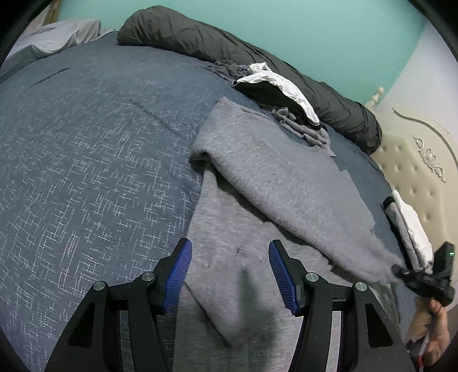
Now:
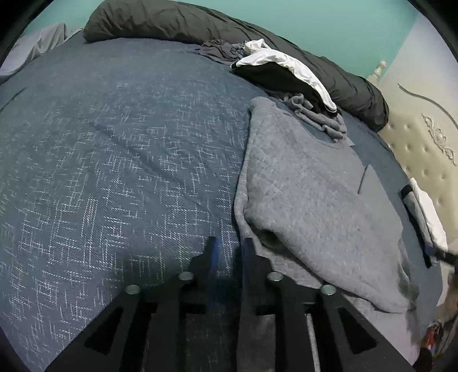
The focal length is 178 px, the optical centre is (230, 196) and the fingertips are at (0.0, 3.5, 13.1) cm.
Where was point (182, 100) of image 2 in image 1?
[190, 99]
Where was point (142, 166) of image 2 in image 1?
[160, 124]
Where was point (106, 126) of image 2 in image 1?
[140, 103]
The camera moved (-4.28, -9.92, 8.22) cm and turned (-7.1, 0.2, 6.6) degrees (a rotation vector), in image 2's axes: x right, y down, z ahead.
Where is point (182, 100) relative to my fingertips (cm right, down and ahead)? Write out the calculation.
In image 1: (190, 99)
Lens distortion: too large to triangulate
Estimated depth ≈ 23.1 cm
Right of the camera ≈ -7.1 cm
Down from the camera ≈ -14.4 cm
From the fingertips = (right, down, depth) - fingertips = (-7.1, -14.4, 23.1) - (0.0, 3.5, 13.1) = (-7.1, -17.9, 10.0) cm
Between the fingers? no
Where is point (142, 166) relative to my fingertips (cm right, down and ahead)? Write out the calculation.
In image 1: (160, 124)
Lens distortion: too large to triangulate
Estimated depth ≈ 14.5 cm
Right of the camera ≈ -7.9 cm
Down from the camera ≈ -2.7 cm
From the fingertips = (right, down, depth) - fingertips = (-7.9, -2.7, 14.5) - (0.0, 3.5, 13.1) = (-7.9, -6.2, 1.4) cm
Between the fingers? no
